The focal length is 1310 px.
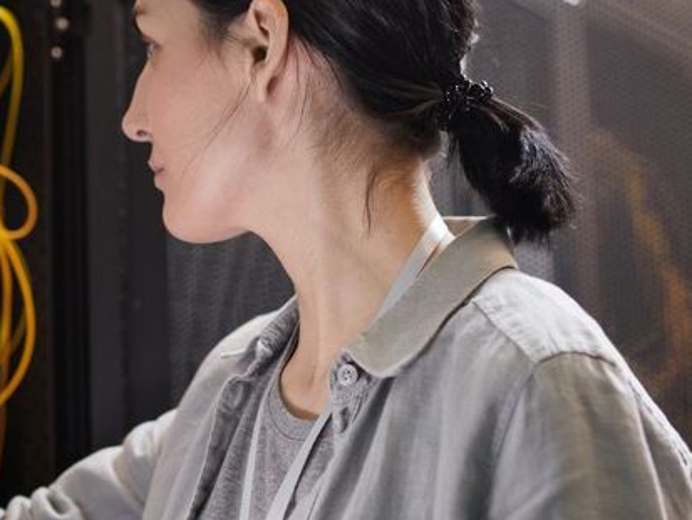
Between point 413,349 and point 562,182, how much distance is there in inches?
10.4

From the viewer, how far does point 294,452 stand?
3.91 ft

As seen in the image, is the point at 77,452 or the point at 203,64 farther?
the point at 77,452

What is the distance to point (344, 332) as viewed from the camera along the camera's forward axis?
1.18 meters

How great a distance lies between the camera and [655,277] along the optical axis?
148 centimetres

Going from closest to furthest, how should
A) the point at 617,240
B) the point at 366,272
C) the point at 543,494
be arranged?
the point at 543,494 < the point at 366,272 < the point at 617,240

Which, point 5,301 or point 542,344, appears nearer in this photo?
point 542,344

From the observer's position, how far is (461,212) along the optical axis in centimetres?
141

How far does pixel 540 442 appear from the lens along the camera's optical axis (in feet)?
3.07

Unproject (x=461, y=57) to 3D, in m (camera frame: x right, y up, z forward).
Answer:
(0.10, 0.18, 1.20)

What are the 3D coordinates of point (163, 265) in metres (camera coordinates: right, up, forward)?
(-0.23, -0.01, 1.62)

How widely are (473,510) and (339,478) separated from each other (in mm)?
131

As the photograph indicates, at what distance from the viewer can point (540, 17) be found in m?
1.50

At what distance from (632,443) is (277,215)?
42cm

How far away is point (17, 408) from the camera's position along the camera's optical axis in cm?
165

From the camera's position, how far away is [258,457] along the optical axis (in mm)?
1215

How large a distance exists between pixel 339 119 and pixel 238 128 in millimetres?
94

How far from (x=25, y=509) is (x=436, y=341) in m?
0.60

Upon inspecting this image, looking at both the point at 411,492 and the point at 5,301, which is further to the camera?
the point at 5,301

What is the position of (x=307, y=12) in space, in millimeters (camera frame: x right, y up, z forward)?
(-35, 216, 1159)

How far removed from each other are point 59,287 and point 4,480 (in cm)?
26

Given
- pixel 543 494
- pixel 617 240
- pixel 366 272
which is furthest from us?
pixel 617 240

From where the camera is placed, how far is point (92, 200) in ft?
5.35
